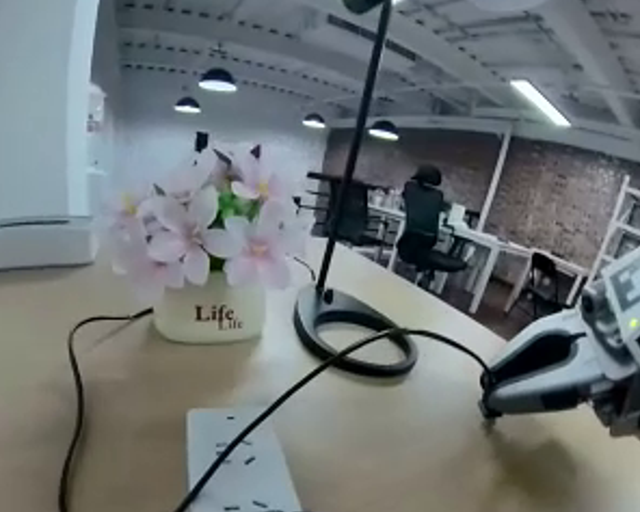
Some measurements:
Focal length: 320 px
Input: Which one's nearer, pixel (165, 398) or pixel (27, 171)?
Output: Pixel (165, 398).
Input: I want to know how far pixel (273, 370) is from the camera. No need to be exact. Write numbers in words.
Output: Twenty-nine centimetres.
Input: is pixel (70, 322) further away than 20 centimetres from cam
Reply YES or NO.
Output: YES.
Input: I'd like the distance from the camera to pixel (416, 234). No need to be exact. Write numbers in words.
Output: Two hundred eighty-nine centimetres.
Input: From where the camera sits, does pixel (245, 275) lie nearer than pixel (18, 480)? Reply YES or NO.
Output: NO.
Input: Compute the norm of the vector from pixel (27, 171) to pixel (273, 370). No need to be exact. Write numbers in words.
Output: One hundred nine centimetres.
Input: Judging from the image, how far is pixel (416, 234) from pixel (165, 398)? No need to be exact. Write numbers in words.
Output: Two hundred eighty-five centimetres.
